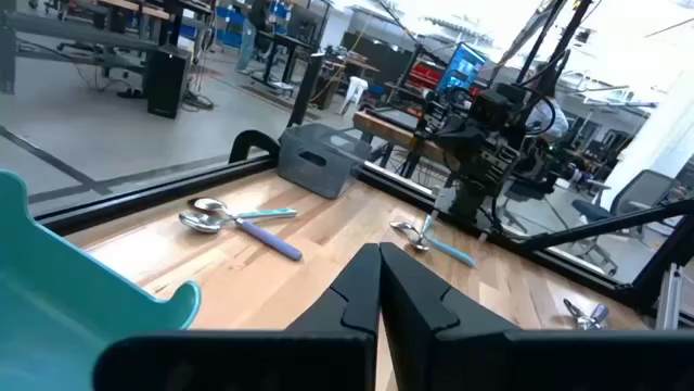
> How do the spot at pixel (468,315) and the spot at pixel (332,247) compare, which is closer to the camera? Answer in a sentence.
The spot at pixel (468,315) is the nearer one.
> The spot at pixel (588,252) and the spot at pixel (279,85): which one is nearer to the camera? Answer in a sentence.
It's the spot at pixel (588,252).
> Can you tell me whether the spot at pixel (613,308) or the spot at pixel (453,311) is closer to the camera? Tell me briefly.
The spot at pixel (453,311), it seems.
